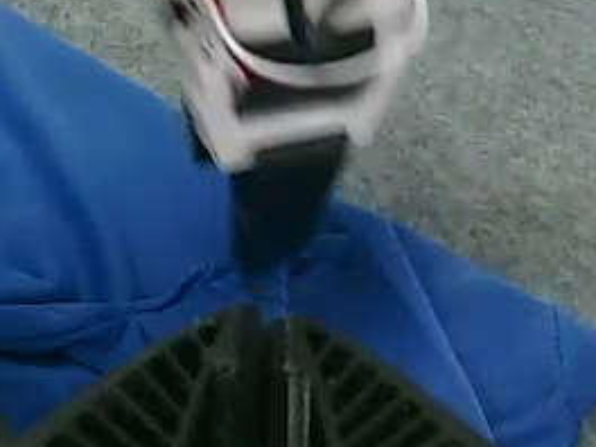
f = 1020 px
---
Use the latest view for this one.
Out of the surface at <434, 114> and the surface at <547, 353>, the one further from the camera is the surface at <434, 114>.
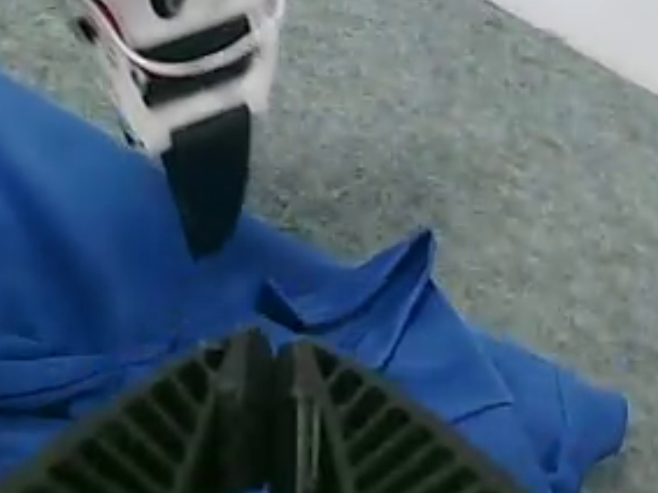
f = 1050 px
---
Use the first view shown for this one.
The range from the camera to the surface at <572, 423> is 36.1 cm.
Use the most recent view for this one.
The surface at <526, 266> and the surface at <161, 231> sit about 16.4 cm from each other.
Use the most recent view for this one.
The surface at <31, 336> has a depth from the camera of 34.7 cm.
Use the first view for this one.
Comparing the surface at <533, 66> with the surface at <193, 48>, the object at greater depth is the surface at <533, 66>.
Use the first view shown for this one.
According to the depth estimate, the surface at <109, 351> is 33.0 cm from the camera.
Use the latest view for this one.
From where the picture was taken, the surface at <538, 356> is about 38.8 cm away.
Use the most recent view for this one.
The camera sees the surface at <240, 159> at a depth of 31.4 cm.
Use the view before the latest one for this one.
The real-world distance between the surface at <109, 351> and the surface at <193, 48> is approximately 14.3 cm.
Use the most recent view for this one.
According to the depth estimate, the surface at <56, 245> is 37.3 cm from the camera.
